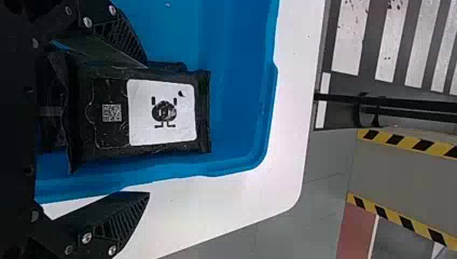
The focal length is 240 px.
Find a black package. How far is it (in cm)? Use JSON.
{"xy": [137, 111], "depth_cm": 19.9}
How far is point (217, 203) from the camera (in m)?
0.348
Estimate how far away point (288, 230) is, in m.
1.820
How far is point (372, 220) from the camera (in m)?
2.460
